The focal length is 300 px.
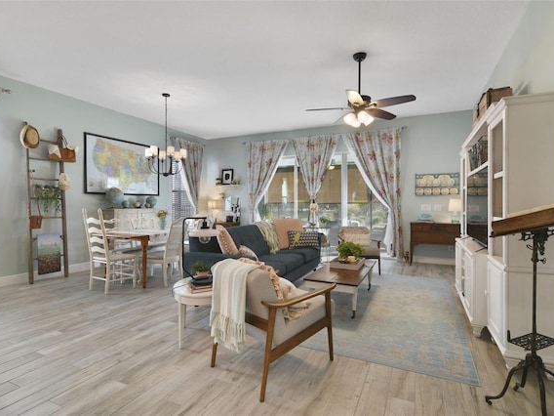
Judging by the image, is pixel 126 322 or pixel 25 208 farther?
pixel 25 208

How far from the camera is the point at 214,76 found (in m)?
4.24

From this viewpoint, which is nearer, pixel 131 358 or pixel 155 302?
pixel 131 358

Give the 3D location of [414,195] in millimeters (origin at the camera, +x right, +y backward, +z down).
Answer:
(2852, -6109, -253)

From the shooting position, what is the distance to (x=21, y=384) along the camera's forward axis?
207cm

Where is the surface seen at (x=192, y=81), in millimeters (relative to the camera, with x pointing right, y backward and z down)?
(-1241, -4422, -1865)

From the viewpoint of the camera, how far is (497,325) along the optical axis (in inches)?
88.4

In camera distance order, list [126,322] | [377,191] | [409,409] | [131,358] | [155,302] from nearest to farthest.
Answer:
[409,409] → [131,358] → [126,322] → [155,302] → [377,191]

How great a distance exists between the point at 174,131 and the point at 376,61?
17.1 ft

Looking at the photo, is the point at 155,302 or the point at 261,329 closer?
the point at 261,329

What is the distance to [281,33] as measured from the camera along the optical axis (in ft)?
10.4

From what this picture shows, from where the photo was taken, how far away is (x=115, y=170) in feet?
19.3

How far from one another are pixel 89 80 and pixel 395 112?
5326 millimetres

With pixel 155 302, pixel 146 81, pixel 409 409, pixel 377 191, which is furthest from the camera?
pixel 377 191

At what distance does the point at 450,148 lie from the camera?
5.81 meters

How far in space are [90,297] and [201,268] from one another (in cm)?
222

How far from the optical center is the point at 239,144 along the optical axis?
794 cm

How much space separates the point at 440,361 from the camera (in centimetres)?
227

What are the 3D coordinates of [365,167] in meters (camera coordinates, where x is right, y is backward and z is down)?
(1.93, -6.42, -0.88)

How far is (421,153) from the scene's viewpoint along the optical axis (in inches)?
237

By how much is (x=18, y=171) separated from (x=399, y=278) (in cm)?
614

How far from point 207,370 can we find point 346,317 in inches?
62.2

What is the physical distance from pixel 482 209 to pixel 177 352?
3266mm
